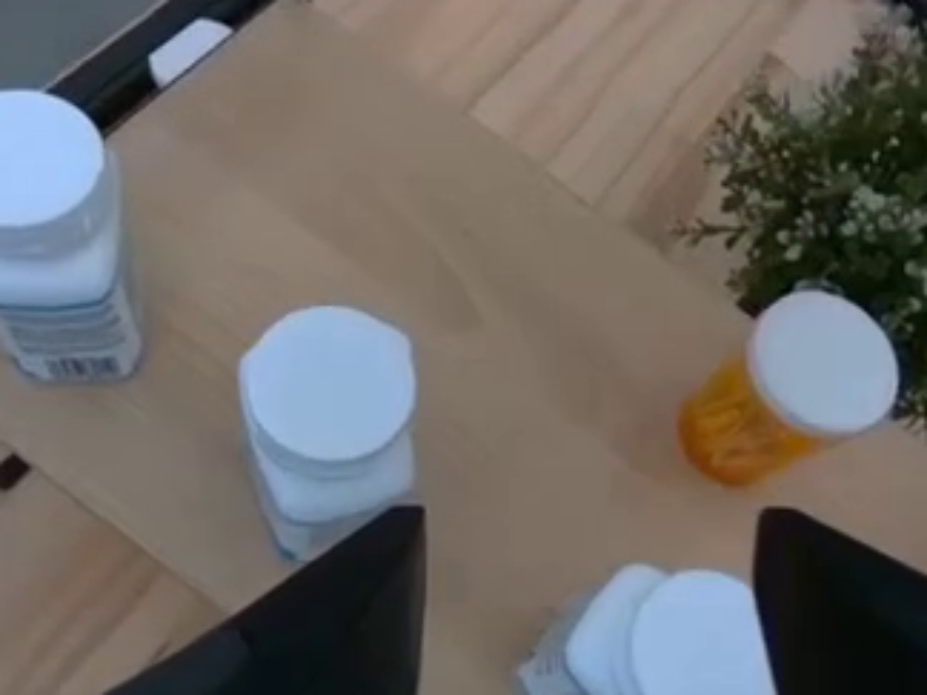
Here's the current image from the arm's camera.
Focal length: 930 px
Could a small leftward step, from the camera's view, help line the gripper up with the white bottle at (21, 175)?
yes
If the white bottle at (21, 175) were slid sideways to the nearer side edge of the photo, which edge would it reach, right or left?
left
